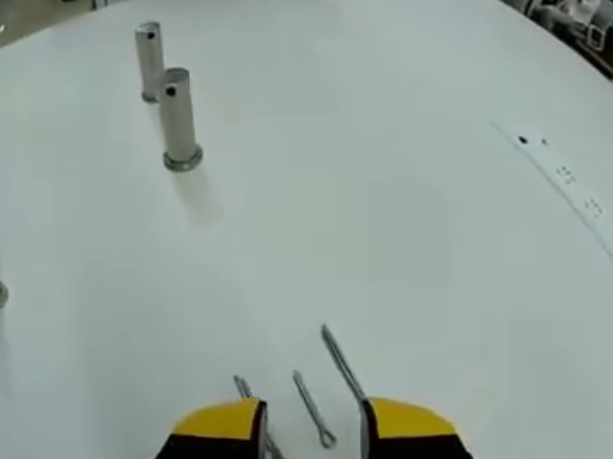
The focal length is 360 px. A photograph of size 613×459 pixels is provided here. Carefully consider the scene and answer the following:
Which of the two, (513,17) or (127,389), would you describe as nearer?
(127,389)

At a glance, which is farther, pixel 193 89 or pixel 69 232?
pixel 193 89

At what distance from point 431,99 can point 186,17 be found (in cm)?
30.0

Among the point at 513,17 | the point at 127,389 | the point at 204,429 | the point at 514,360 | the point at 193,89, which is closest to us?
the point at 204,429

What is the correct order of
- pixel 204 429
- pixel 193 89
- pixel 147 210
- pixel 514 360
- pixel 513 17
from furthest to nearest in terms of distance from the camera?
pixel 513 17 > pixel 193 89 > pixel 147 210 > pixel 514 360 > pixel 204 429

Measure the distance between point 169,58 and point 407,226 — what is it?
0.881 feet

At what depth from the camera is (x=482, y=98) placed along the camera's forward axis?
332mm

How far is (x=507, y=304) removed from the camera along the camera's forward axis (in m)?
0.192

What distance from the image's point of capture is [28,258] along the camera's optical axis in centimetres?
16.9

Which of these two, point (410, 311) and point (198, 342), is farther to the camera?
point (410, 311)

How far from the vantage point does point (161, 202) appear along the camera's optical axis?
20.5 centimetres

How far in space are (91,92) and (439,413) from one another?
353 mm

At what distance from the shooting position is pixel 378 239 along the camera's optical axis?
0.679 ft

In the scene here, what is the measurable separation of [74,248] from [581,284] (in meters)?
0.339

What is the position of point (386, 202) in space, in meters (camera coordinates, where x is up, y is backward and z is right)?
(0.017, -0.225, 0.051)

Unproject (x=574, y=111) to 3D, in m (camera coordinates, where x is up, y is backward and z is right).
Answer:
(0.164, -0.377, 0.368)

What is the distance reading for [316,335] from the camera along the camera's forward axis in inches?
6.68

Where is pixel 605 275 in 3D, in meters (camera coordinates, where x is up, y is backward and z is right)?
(-0.034, -0.217, 0.241)

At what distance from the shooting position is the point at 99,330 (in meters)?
0.155

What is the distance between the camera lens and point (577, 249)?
8.94 inches

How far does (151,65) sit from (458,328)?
0.898 ft

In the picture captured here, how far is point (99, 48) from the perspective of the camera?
1.043 feet

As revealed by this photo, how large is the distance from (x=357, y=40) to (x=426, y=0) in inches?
11.87
